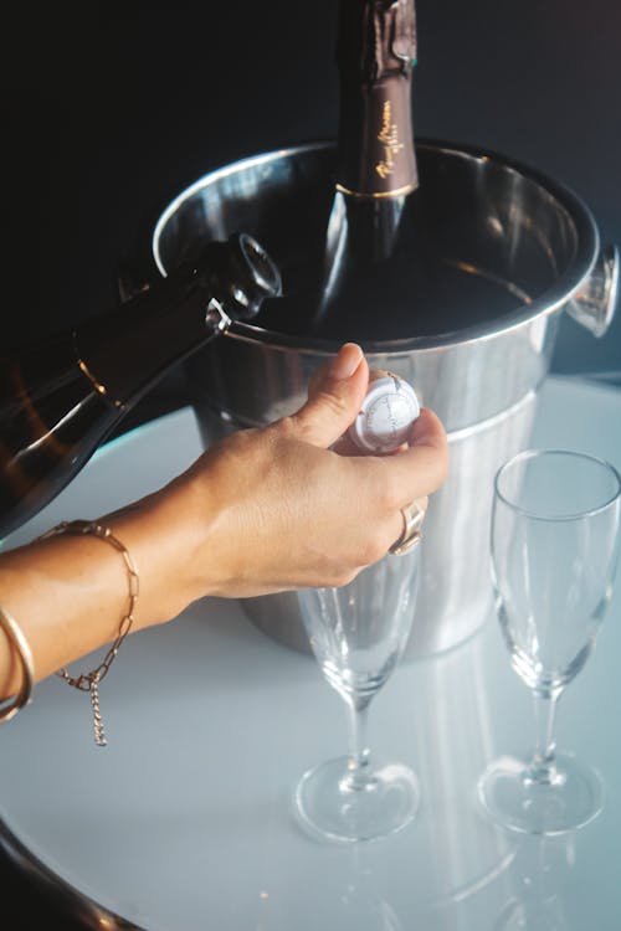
Looking at this photo, what's the depth of the spot at pixel <123, 41>? Tell me briefly.
Estimated at 111.3 centimeters.

i need the depth for the bucket rim
Tell me briefly.
About 75.2 centimeters.

How far is the empty wine glass located at <358, 675> from me, looking through this camera? Tell me briefly.
It's about 75.7 centimeters away.

Which has the larger distance to the camera, the white cork or the spot at pixel <205, 4>? Tell me briefly.
I think the spot at pixel <205, 4>.

the depth at the thin chain bracelet located at <124, 625>? Tell me briefly.
It's about 69.8 centimeters away.

From this vantage point, how far off is the spot at pixel <502, 406>? Tell me briefly.
Approximately 80.6 centimeters.

what depth is the spot at pixel <521, 39> at
Tell me briefly.
I'd estimate 110.2 centimeters.

